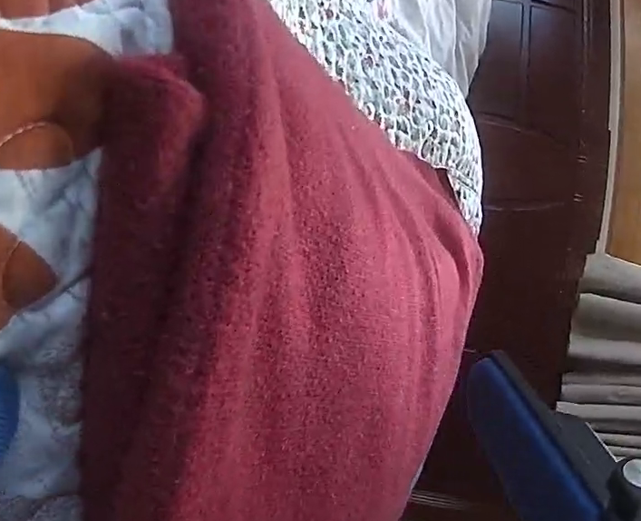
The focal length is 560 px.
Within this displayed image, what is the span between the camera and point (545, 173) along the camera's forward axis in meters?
1.373

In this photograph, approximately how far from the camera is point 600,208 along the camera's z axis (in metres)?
1.378

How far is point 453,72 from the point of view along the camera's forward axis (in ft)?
3.862

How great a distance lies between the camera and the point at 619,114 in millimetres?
1395

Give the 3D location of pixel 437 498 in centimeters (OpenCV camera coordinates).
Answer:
(34.6, 68.1, 149.0)

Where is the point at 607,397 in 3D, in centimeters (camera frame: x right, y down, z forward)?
(75.0, 36.7, 130.5)

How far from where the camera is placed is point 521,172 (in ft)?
4.507

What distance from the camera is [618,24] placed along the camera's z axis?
137.1 centimetres

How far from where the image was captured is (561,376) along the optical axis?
1.381 m

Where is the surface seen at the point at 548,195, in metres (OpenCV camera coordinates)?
(0.598, -0.154, 1.377)

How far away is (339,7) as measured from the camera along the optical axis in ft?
1.681

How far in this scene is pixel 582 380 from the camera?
1344mm
